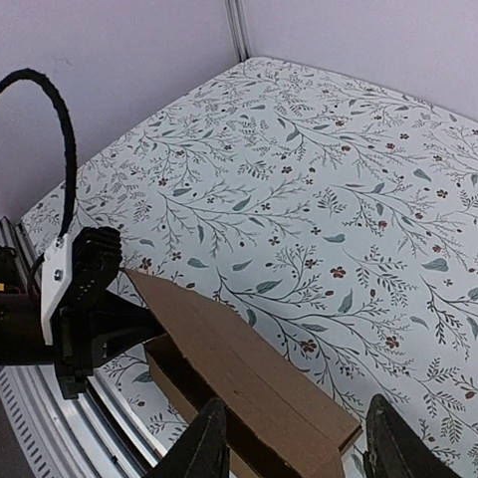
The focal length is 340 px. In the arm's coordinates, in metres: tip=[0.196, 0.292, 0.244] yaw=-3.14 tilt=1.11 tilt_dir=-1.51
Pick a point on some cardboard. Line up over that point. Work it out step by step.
Cardboard: at (288, 430)
Spot straight below the gripper: (323, 449)
Offset right in the picture ~ -0.015 m
Offset up in the picture ~ 0.004 m
Picture right, in the arm's axes = (cos(yaw), sin(yaw)) = (cos(-3.14), sin(-3.14)) = (-1.000, -0.002)
Picture up, in the arm's axes = (-sin(yaw), cos(yaw)) = (0.002, -1.000)
Move = offset right * picture right + offset up * picture up = -0.015 * (-1.000, -0.002) + 0.004 * (0.002, -1.000) = (0.015, -0.004) m
Goal = tip + move = (0.196, 0.292) + (0.015, -0.004) = (0.211, 0.288) m
Length of the move = sqrt(0.015**2 + (-0.004)**2) = 0.016 m
Lined up before the move (within 0.02 m)? 0.016 < 0.02, so yes
